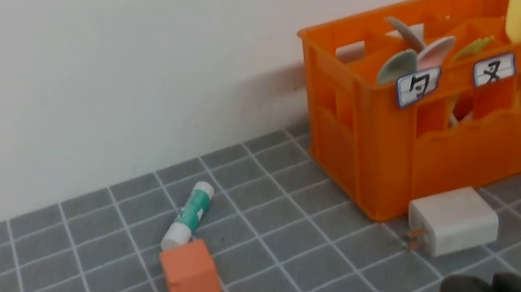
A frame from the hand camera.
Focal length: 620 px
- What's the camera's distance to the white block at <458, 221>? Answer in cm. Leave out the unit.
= 48.4
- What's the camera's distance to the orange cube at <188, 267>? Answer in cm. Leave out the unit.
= 46.4
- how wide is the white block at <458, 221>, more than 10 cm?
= no
